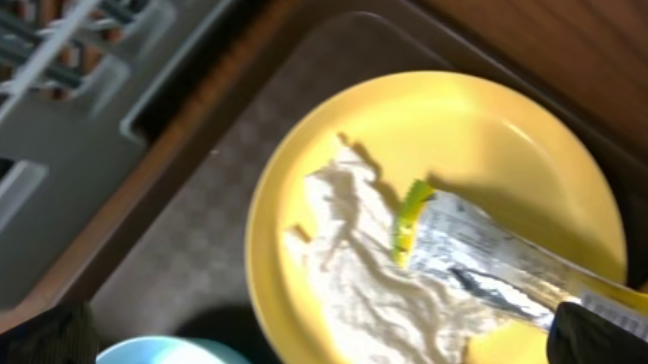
> How far forward must the end effector still travel before its fingertips draw even with the yellow plate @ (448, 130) (inches)? Return JSON.
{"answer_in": 6.4}
> Tell me the end-effector-frame translation to the grey dish rack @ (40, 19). (in inches) Return JSON. Count left and up and forward as positive.
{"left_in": 7.7, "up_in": 1.5, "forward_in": 10.3}
> Lateral offset direction of the yellow plate relative to the TCP: left or right? Return JSON.
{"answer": "right"}
